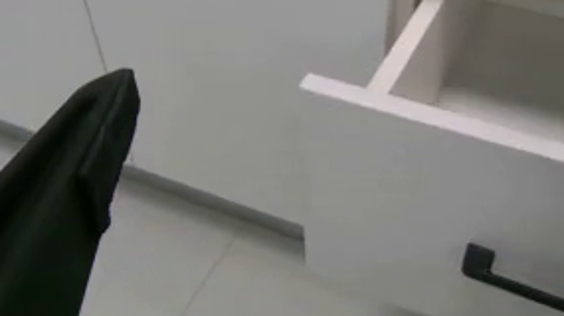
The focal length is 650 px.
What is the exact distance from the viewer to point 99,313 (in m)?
0.906

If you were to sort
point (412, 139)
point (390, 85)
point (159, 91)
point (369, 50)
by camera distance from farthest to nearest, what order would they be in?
point (159, 91), point (369, 50), point (390, 85), point (412, 139)

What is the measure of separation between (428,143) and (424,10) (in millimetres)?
191

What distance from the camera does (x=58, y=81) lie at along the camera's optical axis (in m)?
0.906

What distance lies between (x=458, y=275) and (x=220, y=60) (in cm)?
38.1

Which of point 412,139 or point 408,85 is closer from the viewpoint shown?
point 412,139

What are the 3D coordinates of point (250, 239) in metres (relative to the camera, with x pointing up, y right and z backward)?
(-0.120, -0.043, -0.961)

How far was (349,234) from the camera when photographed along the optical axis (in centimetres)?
50.6

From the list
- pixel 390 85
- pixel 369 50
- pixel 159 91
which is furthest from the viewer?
pixel 159 91

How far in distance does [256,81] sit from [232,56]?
39 mm

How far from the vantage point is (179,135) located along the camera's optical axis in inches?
33.84

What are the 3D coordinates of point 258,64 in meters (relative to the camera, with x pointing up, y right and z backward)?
(0.103, -0.024, -0.710)

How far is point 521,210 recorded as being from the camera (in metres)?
0.406

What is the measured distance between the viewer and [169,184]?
1023mm

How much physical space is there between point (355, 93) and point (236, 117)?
0.379 m

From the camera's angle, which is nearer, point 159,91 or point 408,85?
point 408,85

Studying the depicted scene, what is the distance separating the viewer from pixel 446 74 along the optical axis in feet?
2.227

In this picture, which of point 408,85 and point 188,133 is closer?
point 408,85

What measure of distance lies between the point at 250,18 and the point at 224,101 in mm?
133

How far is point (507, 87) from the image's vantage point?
0.672 meters

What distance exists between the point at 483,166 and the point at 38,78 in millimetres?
705

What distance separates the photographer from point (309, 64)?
67.5 centimetres

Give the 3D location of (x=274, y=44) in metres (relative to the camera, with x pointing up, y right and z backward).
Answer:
(0.120, -0.006, -0.683)
